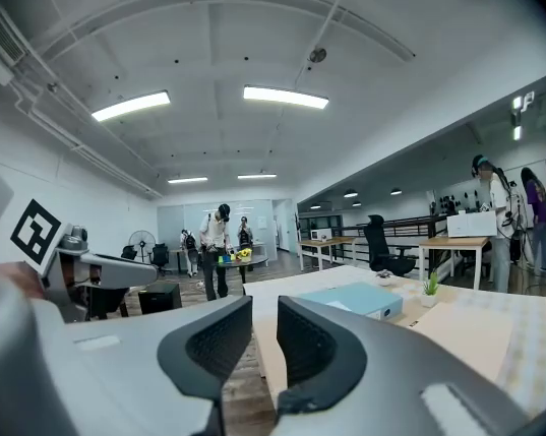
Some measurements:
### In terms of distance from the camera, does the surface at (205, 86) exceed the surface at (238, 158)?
No.

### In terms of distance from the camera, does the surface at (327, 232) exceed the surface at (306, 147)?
No.

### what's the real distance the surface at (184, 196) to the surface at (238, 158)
Around 7.7 feet.

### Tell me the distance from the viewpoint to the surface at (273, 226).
Around 18.4 feet.

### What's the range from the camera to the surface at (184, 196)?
Around 16.2 feet.

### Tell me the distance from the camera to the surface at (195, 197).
Around 16.5 feet.

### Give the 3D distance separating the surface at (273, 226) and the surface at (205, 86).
Around 14.9 feet.

